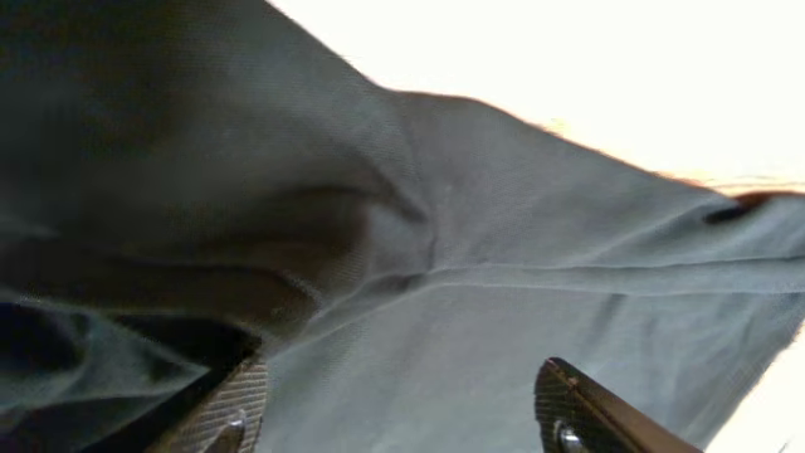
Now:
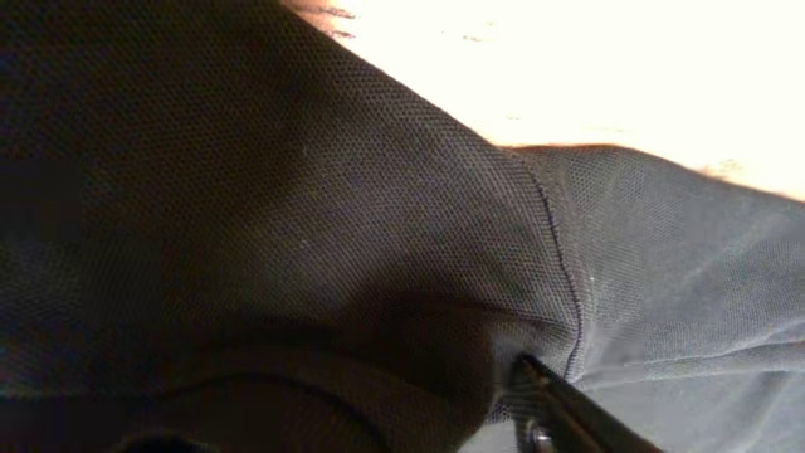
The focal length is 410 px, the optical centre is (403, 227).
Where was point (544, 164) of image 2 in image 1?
[422, 106]
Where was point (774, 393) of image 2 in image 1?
[614, 320]
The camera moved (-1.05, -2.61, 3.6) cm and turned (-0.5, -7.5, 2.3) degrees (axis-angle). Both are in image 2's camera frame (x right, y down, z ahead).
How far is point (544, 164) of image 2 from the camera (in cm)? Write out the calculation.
In image 1: (422, 106)
Lens distortion: small
Corrected for the turn = (422, 106) rotated by (0.5, 7.5, -2.3) degrees = (471, 99)
Disparity in x = 471 - 544 = -73 px
Pixels from centre = 471 - 403 = 68 px
Depth = (focal length * move right - pixels from centre * move ahead) / disparity = (410 * (-1.05) - 68 * 3.6) / (-73) = (-430.5 - 244.8) / (-73) = -675.3 / (-73) = 9.3 cm
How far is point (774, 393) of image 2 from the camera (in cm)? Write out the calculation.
In image 1: (614, 320)
Lens distortion: small
Corrected for the turn = (614, 320) rotated by (0.5, 7.5, -2.3) degrees = (691, 313)
Disparity in x = 691 - 774 = -83 px
Pixels from centre = 691 - 403 = 288 px
Depth = (focal length * move right - pixels from centre * move ahead) / disparity = (410 * (-1.05) - 288 * 3.6) / (-83) = (-430.5 - 1036.8) / (-83) = -1467.3 / (-83) = 17.7 cm
